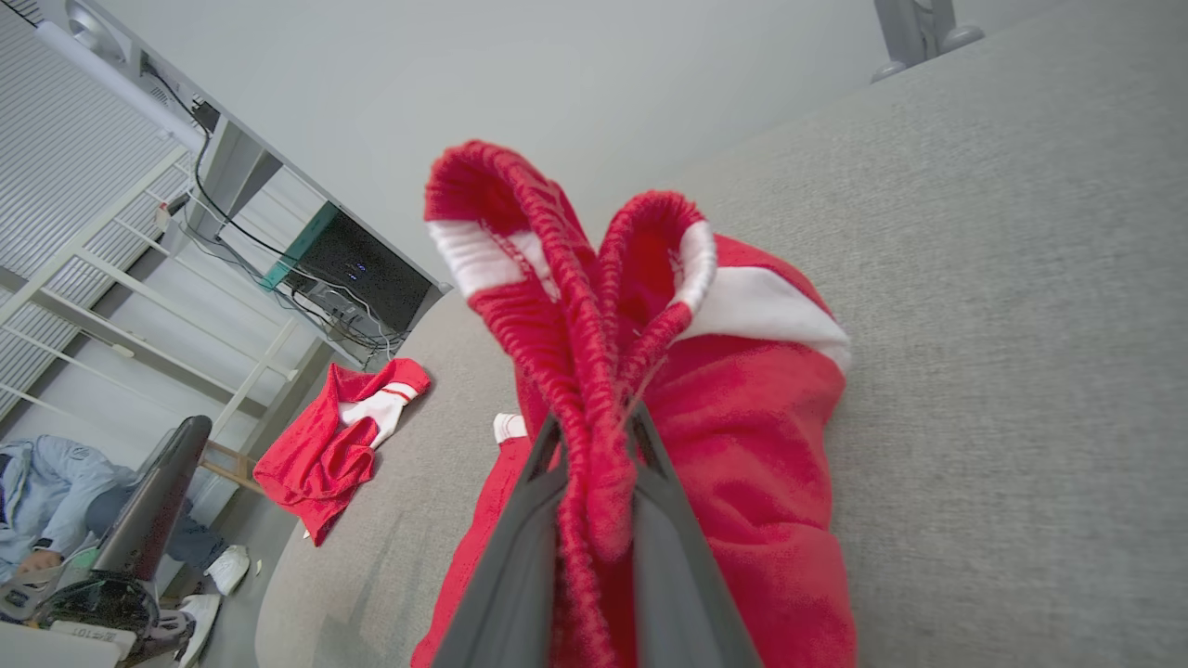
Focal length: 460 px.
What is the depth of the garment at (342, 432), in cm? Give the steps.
True span ≈ 18.5 cm
Edges: (286, 508), (397, 359)
Apparent span = √((397 - 286)² + (508 - 359)²) = 186 px
Distance = focal length · true span / apparent span = 460 · 18.5 / 186 = 45.8 cm
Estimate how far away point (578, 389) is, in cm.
8.6
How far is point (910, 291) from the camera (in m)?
0.181
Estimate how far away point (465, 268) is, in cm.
9.4
